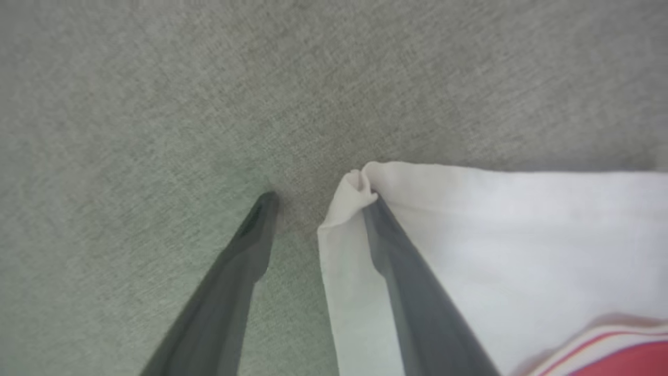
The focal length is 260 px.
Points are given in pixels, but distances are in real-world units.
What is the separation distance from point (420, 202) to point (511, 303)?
0.062 m

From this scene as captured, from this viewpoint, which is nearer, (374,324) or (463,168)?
(463,168)

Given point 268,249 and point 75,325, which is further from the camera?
point 75,325

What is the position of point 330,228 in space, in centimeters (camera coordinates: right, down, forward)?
(-0.1, 1.9, 9.8)

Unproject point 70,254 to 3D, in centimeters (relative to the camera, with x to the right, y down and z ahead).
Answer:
(-11.7, 3.3, 10.8)

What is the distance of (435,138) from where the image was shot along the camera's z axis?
0.283ft

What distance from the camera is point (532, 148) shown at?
0.086 metres

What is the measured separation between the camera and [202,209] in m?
0.098

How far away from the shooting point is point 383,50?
7.9cm

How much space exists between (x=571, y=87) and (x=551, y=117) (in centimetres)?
1.1

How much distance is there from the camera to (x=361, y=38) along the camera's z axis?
0.079 m

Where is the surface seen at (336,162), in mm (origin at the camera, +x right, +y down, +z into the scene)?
(1, -6, 90)

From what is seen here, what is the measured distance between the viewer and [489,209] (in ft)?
0.300

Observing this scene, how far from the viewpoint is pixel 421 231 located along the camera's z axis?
9.7 centimetres

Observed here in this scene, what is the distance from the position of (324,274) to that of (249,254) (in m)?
0.038

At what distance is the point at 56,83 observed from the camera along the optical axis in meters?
0.088

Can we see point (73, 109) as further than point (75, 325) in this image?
No

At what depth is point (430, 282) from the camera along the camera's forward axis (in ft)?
0.210

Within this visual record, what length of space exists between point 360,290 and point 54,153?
13.4 cm

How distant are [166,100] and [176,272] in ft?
0.232

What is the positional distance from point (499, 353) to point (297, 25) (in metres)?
0.156
